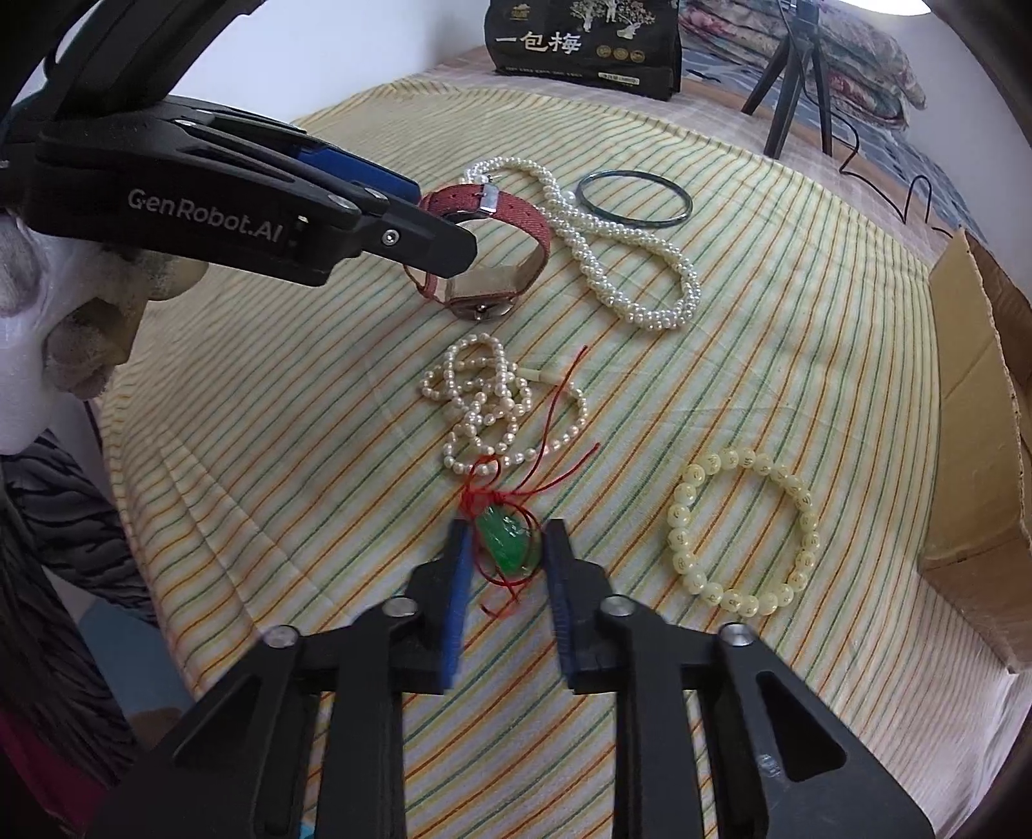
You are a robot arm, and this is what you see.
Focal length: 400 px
**Any idea how wide the green jade pendant is? Tell me briefly.**
That'd be about 14 mm.

**Depth-wise, the green jade pendant or the yellow striped cloth: which comes first? Tell me briefly.**
The green jade pendant is nearer the lens.

**How far does the green jade pendant located at 507,540 sit from the yellow striped cloth located at 274,438? Tell me briefly.**
Somewhere around 108 mm.

**Next: overall length of the green jade pendant. Tell me briefly.**
Estimated 24 mm.

